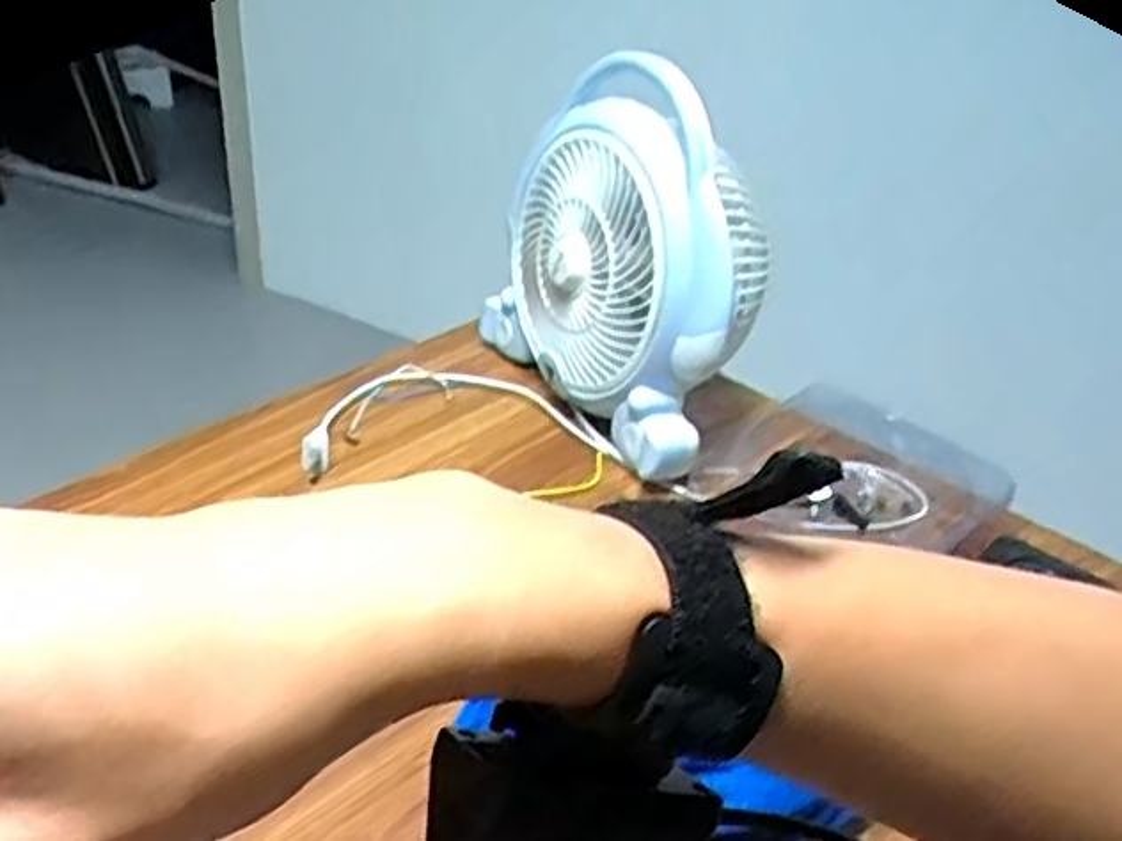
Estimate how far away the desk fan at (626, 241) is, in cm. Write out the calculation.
Endpoints: (691, 80), (553, 393)
True span ≈ 26.0 cm
Span in the image = √((691 − 553)² + (393 − 80)²) = 342 px
Focal length ≈ 1080 px
Distance = focal length × true span ÷ span in the image = 1080 × 26.0 ÷ 342 = 82.1 cm
